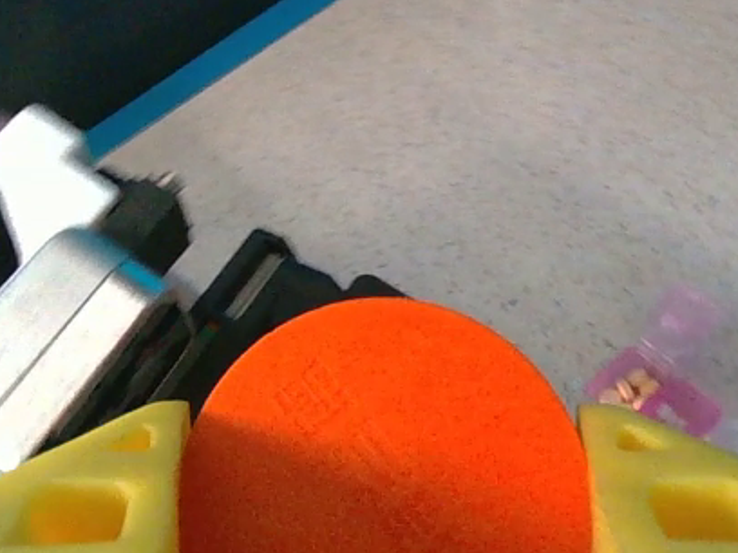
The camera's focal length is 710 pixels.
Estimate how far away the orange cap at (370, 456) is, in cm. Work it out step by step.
True span: about 4.4 cm
Edge pixels: (183, 456), (585, 456)
Apparent span = 585 - 183 = 402 px
Depth = focal length * true span / apparent span = 710 * 4.4 / 402 = 7.8 cm
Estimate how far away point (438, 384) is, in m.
0.080
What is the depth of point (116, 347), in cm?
11.7
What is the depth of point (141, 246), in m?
0.137
